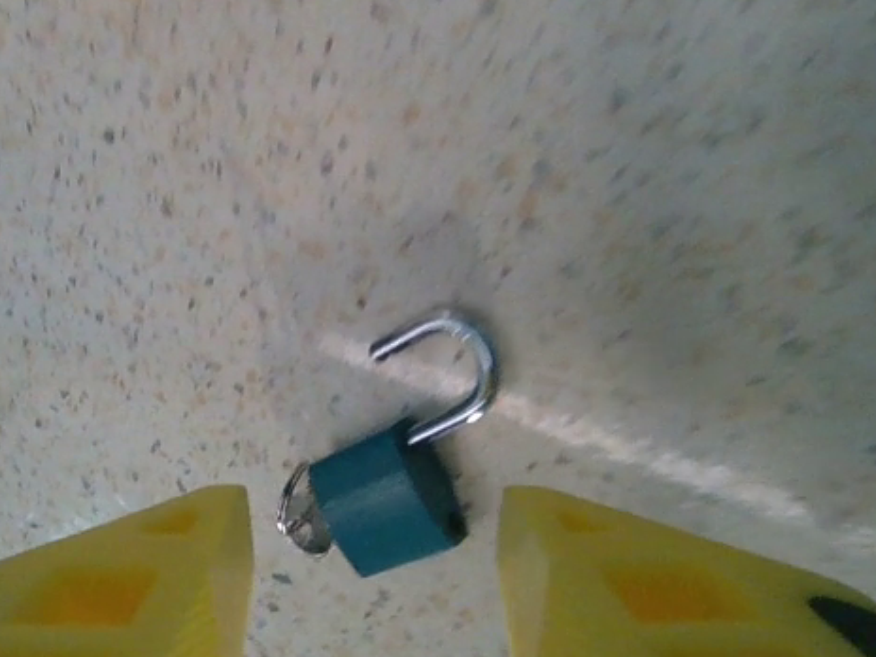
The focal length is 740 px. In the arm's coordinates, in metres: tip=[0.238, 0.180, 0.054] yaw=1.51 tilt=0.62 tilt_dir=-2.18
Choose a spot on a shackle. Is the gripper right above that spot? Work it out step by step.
Shackle: pixel (486, 380)
Going straight down, the gripper lands at: (507, 406)
Gap right in the image ≈ -0.003 m
Gap up in the image ≈ 0.005 m
Image right, in the arm's axes = (cos(yaw), sin(yaw)) = (cos(1.51), sin(1.51)) = (0.061, 0.998)
Image up, in the arm's axes = (-sin(yaw), cos(yaw)) = (-0.998, 0.061)
Move = gap right × image right + gap up × image up = -0.003 × (0.061, 0.998) + 0.005 × (-0.998, 0.061) = (-0.005, -0.003) m
New position = tip + move = (0.238, 0.180) + (-0.005, -0.003) = (0.233, 0.177) m
Length of the move = √((-0.005)² + (-0.003)²) = 0.006 m
Lined up (within 0.02 m)? 0.006 < 0.02, so yes
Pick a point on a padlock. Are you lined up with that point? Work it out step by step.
Padlock: pixel (389, 505)
Going straight down, the gripper lands at: (507, 406)
Gap right in the image ≈ -0.018 m
Gap up in the image ≈ -0.019 m
Image right, in the arm's axes = (cos(yaw), sin(yaw)) = (cos(1.51), sin(1.51)) = (0.061, 0.998)
Image up, in the arm's axes = (-sin(yaw), cos(yaw)) = (-0.998, 0.061)
Move = gap right × image right + gap up × image up = -0.018 × (0.061, 0.998) + (-0.019) × (-0.998, 0.061) = (0.018, -0.019) m
New position = tip + move = (0.238, 0.180) + (0.018, -0.019) = (0.256, 0.161) m
Length of the move = √(0.018² + (-0.019)²) = 0.026 m
Lined up (within 0.02 m)? 0.026 ≥ 0.02, so no
